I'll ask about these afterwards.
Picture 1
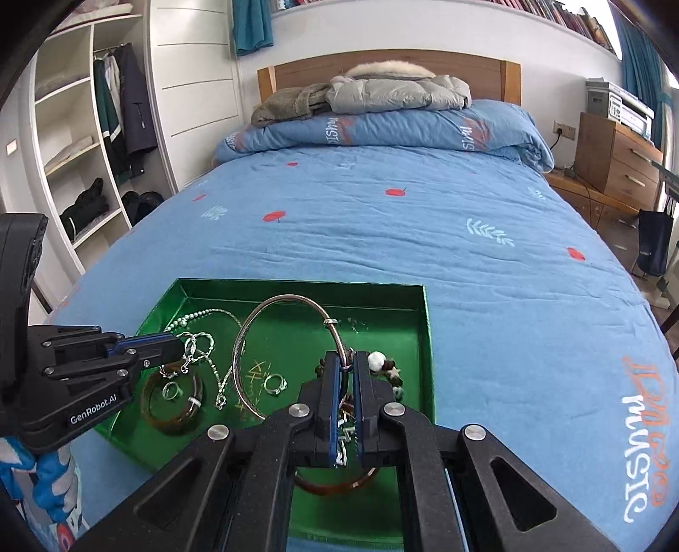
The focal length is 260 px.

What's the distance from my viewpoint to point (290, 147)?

About 1045 mm from the camera.

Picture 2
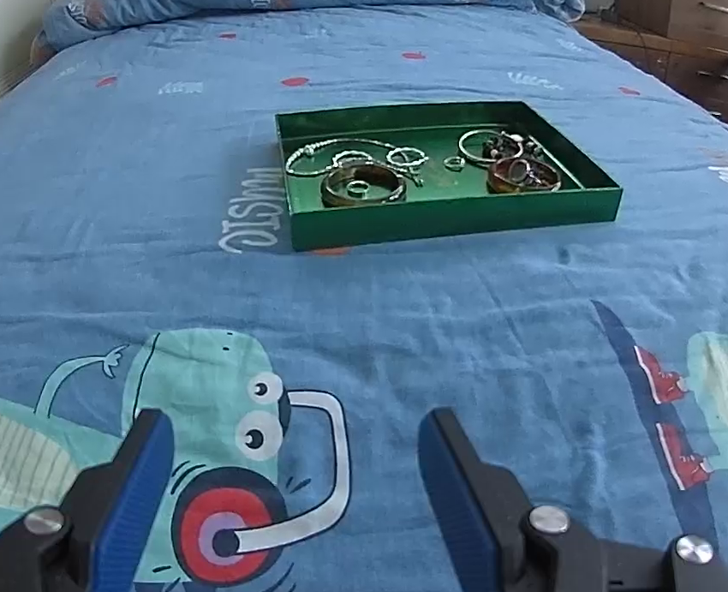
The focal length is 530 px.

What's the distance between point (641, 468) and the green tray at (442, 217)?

~240 mm

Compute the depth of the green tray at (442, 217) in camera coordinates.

Roughly 411 mm.

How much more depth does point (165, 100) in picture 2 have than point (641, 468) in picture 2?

by 441 mm

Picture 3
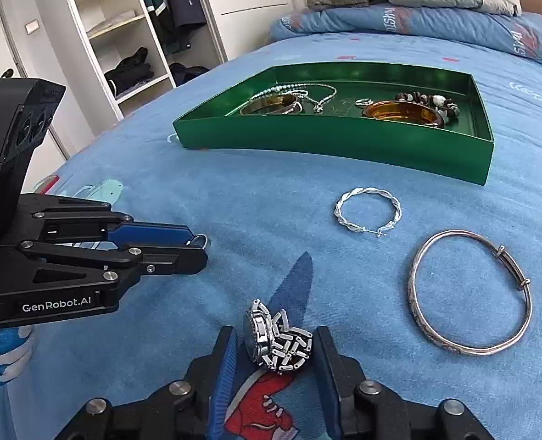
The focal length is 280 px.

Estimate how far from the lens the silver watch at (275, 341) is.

I'd say 110 mm.

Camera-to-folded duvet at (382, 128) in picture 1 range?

It's roughly 881 mm from the lens.

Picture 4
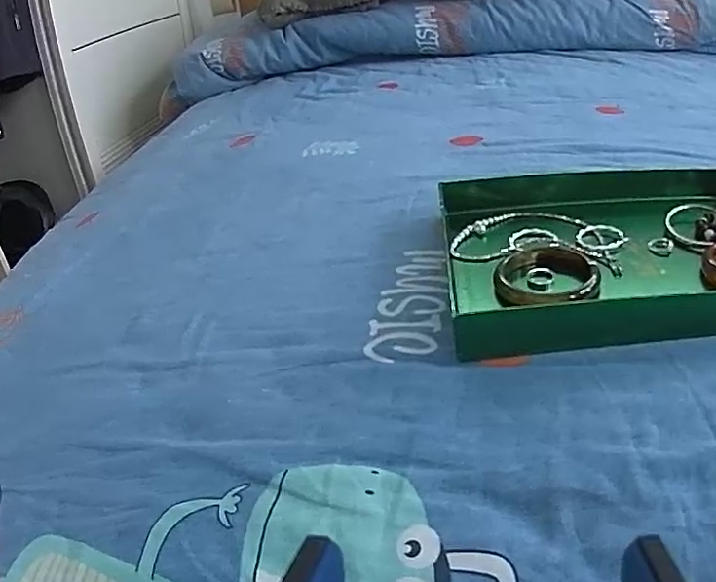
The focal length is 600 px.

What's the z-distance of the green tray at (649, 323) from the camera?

I'd say 336 mm.

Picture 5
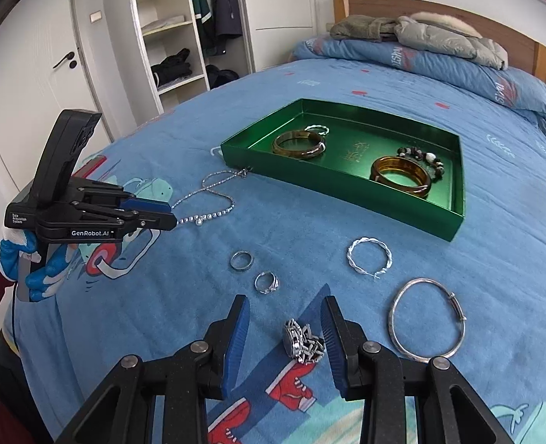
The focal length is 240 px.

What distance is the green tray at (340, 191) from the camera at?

Roughly 240 mm.

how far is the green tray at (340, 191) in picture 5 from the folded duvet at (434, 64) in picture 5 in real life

approx 1124 mm

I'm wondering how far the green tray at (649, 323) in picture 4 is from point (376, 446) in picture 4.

Close to 182 mm.

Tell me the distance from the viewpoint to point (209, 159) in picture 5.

355 mm or so.

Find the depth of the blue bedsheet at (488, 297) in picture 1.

Approximately 274 mm.

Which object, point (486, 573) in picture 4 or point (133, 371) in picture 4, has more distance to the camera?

Point (133, 371) in picture 4 sits farther back.

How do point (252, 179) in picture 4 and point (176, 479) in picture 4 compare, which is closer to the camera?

The closer one is point (176, 479) in picture 4.

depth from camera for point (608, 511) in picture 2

About 249 mm from the camera.

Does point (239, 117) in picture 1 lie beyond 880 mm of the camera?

Yes.

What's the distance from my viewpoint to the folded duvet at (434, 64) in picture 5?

It's roughly 752 mm from the lens.

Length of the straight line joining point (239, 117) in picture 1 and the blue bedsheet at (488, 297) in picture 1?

About 1943 mm apart.

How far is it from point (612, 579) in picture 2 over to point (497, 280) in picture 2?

My estimate is 324 mm.

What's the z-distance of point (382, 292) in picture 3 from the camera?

Depth: 121 mm.

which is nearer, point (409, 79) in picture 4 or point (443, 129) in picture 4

Point (443, 129) in picture 4 is in front.

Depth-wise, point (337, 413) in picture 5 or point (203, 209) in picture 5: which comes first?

The nearer one is point (337, 413) in picture 5.

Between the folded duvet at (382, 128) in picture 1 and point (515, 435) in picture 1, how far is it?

About 1048 mm apart.

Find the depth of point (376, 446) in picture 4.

That's 323 mm.

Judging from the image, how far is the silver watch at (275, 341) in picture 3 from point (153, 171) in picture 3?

Roughly 253 mm.

